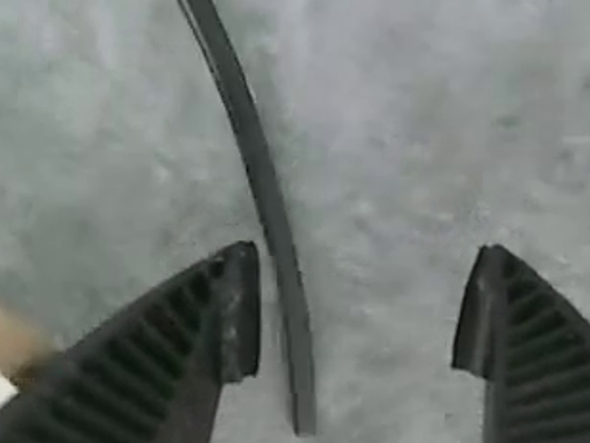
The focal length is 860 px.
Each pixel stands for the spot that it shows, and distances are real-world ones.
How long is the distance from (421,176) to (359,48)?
0.03 m

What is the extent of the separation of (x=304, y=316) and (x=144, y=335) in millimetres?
76

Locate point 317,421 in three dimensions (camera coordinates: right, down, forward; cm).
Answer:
(0.5, 4.4, 19.8)

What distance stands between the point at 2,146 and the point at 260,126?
4.8 cm

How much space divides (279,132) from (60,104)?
4.1 cm

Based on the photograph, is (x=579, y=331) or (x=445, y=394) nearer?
(x=579, y=331)

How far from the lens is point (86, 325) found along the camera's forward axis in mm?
182

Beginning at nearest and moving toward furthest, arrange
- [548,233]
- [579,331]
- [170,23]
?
1. [579,331]
2. [170,23]
3. [548,233]

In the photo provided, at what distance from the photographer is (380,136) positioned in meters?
0.17

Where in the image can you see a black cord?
[214,58]

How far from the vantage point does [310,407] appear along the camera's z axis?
7.57 inches

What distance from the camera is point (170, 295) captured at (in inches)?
4.51

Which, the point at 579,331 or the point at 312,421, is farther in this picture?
the point at 312,421

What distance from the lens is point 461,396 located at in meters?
0.20

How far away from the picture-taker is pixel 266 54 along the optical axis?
0.16m

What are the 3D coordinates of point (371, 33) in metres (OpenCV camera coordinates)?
(0.014, -0.035, 0.157)

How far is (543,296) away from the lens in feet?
0.39

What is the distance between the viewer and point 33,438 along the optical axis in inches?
3.58
